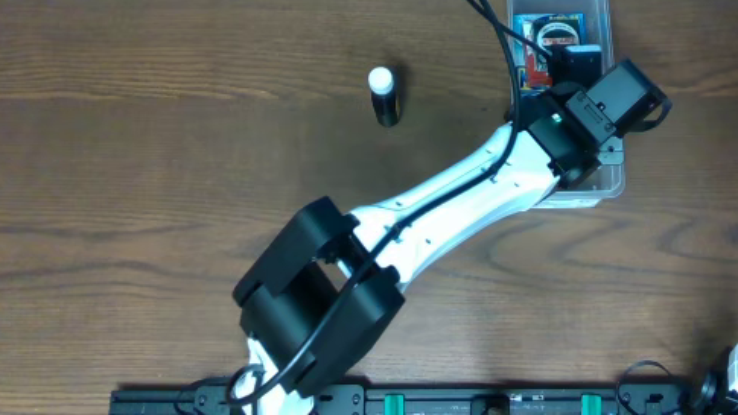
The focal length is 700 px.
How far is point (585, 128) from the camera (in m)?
0.62
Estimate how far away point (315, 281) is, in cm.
49.9
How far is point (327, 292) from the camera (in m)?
0.50
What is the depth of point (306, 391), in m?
0.47
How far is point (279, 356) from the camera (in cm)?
47.8
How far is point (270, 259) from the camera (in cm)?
47.2
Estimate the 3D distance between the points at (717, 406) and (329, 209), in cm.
47.9
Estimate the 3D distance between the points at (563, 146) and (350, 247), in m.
0.20
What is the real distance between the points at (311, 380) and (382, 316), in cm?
7.5
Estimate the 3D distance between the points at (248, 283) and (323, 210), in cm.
8.1
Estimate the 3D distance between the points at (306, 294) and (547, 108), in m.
0.25
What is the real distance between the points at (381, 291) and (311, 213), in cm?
6.9
